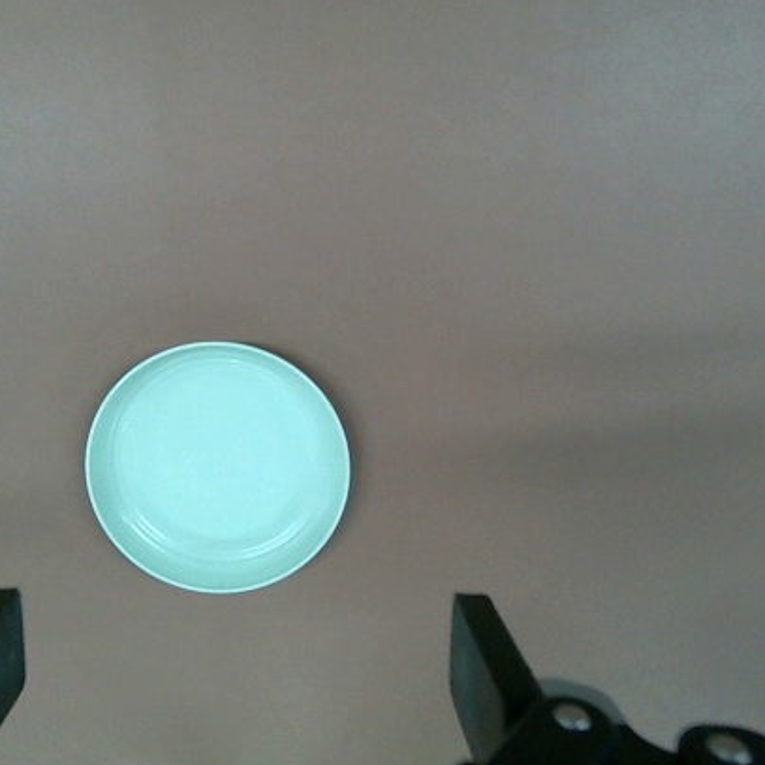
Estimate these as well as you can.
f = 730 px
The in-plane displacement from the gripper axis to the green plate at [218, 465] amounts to 0.042 metres left and 0.080 metres down.
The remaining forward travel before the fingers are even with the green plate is 0.396 metres.
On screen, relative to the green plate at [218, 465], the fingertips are lower.
